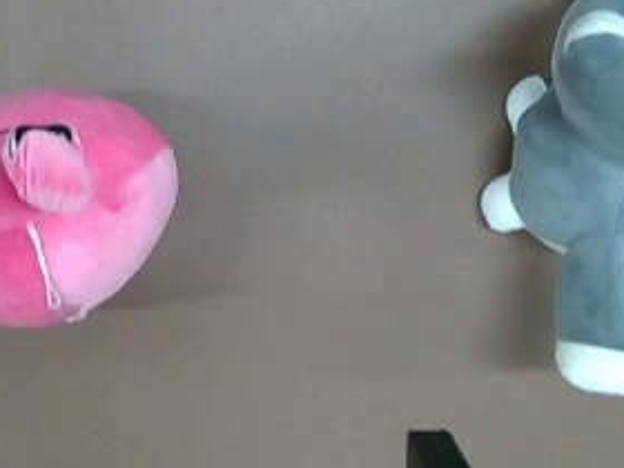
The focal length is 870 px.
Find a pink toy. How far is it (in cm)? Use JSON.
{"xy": [23, 203], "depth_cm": 46.0}
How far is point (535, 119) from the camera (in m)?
0.582
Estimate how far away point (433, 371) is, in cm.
63.6
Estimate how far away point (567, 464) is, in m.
0.643
